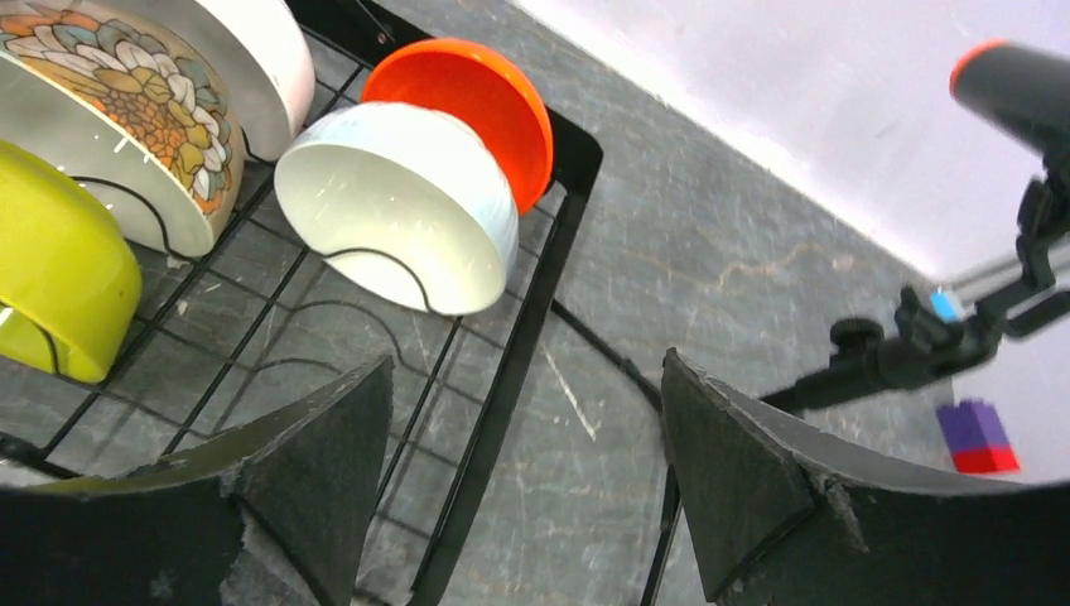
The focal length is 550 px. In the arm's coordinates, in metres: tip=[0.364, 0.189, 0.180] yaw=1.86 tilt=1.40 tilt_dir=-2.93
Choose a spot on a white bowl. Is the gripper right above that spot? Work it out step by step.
White bowl: at (391, 186)
Going straight down, the gripper lands at: (400, 476)
Gap right in the image: about -0.034 m
Gap up in the image: about 0.127 m
Image right, in the arm's axes = (cos(yaw), sin(yaw)) = (cos(1.86), sin(1.86)) = (-0.285, 0.958)
Image up, in the arm's axes = (-sin(yaw), cos(yaw)) = (-0.958, -0.285)
Move = gap right * image right + gap up * image up = -0.034 * (-0.285, 0.958) + 0.127 * (-0.958, -0.285) = (-0.112, -0.069) m
Target = tip + move = (0.364, 0.189) + (-0.112, -0.069) = (0.252, 0.120) m
Distance to move = sqrt((-0.112)^2 + (-0.069)^2) = 0.132 m
Lined up (within 0.02 m)? 0.132 >= 0.02, so no
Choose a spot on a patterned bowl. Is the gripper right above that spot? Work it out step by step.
Patterned bowl: at (131, 120)
Going straight down, the gripper lands at: (400, 476)
Gap right in the image: about -0.129 m
Gap up in the image: about 0.092 m
Image right, in the arm's axes = (cos(yaw), sin(yaw)) = (cos(1.86), sin(1.86)) = (-0.285, 0.958)
Image up, in the arm's axes = (-sin(yaw), cos(yaw)) = (-0.958, -0.285)
Move = gap right * image right + gap up * image up = -0.129 * (-0.285, 0.958) + 0.092 * (-0.958, -0.285) = (-0.051, -0.150) m
Target = tip + move = (0.364, 0.189) + (-0.051, -0.150) = (0.313, 0.039) m
Distance to move = sqrt((-0.051)^2 + (-0.150)^2) = 0.158 m
Lined up (within 0.02 m)? 0.158 >= 0.02, so no
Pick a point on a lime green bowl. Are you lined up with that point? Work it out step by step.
Lime green bowl: at (68, 264)
Going straight down, the gripper lands at: (400, 476)
Gap right in the image: about -0.136 m
Gap up in the image: about 0.043 m
Image right, in the arm's axes = (cos(yaw), sin(yaw)) = (cos(1.86), sin(1.86)) = (-0.285, 0.958)
Image up, in the arm's axes = (-sin(yaw), cos(yaw)) = (-0.958, -0.285)
Move = gap right * image right + gap up * image up = -0.136 * (-0.285, 0.958) + 0.043 * (-0.958, -0.285) = (-0.002, -0.143) m
Target = tip + move = (0.364, 0.189) + (-0.002, -0.143) = (0.362, 0.046) m
Distance to move = sqrt((-0.002)^2 + (-0.143)^2) = 0.143 m
Lined up (within 0.02 m)? 0.143 >= 0.02, so no
